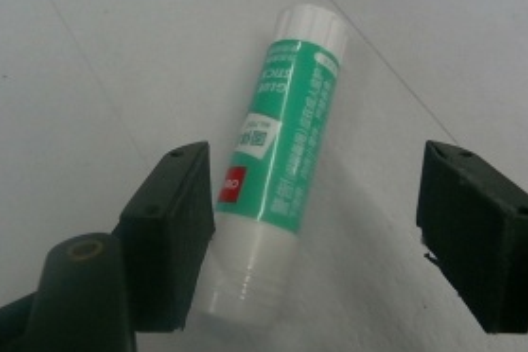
Please check if the glue stick's width goes beyond 1.1 centimetres.
=> yes
Work out how far the glue stick is from the camera's viewpoint. Roughly is fine.
=> around 11 centimetres
Quick question, how long is the glue stick? Roughly is fine.
=> around 9 centimetres
